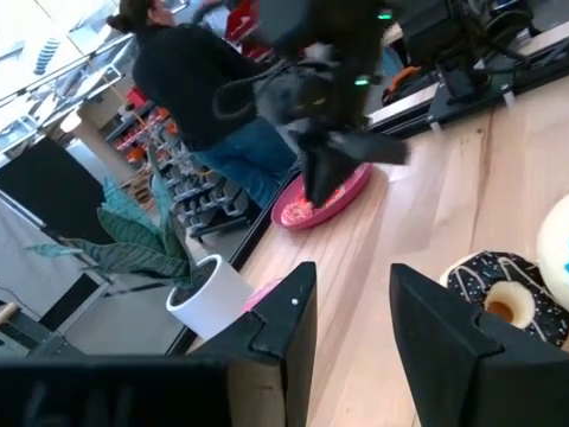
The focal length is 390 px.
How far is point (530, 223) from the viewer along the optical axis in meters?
0.320

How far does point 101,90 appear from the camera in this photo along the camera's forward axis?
4.096 meters

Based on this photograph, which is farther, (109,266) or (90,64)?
(90,64)

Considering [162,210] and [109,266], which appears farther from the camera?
[162,210]

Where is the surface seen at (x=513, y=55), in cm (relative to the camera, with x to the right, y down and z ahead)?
(31.3, -21.6, 49.5)

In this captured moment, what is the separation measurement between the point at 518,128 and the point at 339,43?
0.259 meters

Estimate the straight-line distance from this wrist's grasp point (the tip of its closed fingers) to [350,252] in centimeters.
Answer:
37.2

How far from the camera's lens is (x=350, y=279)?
43.1 cm

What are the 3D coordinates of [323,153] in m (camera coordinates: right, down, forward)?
(0.038, -0.059, 0.375)

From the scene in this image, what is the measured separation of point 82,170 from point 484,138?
168.24 inches

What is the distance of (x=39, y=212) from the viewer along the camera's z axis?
3.863m

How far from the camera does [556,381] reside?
0.039m

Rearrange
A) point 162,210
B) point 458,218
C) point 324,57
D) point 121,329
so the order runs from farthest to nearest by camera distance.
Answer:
point 121,329 → point 162,210 → point 458,218 → point 324,57

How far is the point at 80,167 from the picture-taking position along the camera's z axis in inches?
159.60

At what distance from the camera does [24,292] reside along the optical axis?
13.231 feet

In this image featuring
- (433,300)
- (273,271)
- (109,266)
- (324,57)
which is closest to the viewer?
(433,300)

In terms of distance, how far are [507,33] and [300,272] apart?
683 millimetres

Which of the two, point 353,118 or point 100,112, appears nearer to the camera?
point 353,118

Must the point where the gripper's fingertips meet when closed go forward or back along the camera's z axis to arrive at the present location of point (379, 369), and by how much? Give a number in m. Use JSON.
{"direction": "forward", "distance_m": 0.203}

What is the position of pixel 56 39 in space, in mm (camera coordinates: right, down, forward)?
(-2381, -1822, 4245)

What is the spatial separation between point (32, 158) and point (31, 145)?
162 millimetres

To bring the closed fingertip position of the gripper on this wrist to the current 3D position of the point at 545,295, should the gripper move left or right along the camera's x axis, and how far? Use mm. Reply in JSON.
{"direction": "right", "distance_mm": 139}

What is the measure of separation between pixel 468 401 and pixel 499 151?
1.455ft

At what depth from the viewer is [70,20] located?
4.230 m

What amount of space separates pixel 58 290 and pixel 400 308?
4.842m

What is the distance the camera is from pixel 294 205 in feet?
2.063

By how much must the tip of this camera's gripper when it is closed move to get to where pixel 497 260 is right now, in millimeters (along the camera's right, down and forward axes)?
(118, 10, 128)
